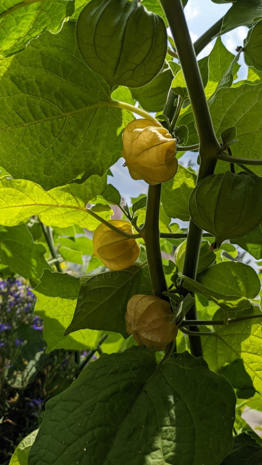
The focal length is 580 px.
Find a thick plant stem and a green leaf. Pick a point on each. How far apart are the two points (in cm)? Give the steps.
Thick plant stem: pixel (154, 241), depth ≈ 37.2 cm
Green leaf: pixel (108, 299), depth ≈ 39.1 cm
Difference in the image plane ≈ 4.9 cm
Depth difference = 39.1 - 37.2 = 1.9 cm
Distance = sqrt(difference in the image plane^2 + depth difference^2) = sqrt(4.9^2 + 1.9^2) = 5.3 cm
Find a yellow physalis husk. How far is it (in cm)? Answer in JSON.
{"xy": [149, 151], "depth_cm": 33.2}
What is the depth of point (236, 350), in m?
0.411
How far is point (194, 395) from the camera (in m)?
0.354
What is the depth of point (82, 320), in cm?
38.1
